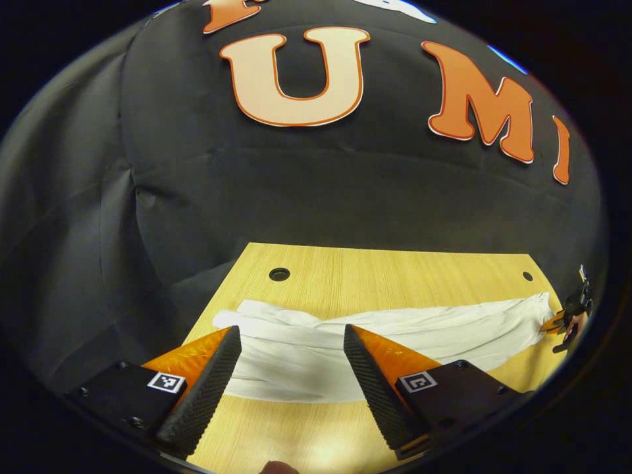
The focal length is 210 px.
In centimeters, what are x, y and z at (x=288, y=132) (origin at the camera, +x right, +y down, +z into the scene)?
(-4.4, -21.4, 33.6)

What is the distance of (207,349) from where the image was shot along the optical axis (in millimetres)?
94

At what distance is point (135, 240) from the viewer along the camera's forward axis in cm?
40.2

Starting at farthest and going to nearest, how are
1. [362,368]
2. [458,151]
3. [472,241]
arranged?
[472,241]
[458,151]
[362,368]

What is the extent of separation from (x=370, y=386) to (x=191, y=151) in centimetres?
49.4

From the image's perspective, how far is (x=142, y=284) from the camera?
0.424 metres

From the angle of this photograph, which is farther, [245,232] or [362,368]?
[245,232]

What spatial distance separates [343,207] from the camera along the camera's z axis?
0.449 m

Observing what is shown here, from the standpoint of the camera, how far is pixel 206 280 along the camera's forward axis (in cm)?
56.4

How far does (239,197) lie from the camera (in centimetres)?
44.2

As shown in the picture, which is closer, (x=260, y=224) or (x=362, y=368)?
(x=362, y=368)

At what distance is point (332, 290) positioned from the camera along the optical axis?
46.8 centimetres

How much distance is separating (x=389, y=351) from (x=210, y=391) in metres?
0.100

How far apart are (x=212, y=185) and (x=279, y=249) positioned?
10.46 inches

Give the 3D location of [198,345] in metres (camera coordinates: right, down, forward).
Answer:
(-0.068, 0.074, 0.095)

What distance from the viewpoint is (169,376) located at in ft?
0.181

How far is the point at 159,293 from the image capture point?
47.9 centimetres

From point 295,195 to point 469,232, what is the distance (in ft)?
1.512

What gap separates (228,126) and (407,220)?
0.440 m

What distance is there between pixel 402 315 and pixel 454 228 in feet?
0.935

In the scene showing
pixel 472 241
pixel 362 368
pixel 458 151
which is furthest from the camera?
pixel 472 241

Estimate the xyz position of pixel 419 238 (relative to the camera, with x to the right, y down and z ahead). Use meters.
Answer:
(0.261, 0.003, 0.487)

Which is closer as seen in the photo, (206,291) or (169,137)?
(169,137)
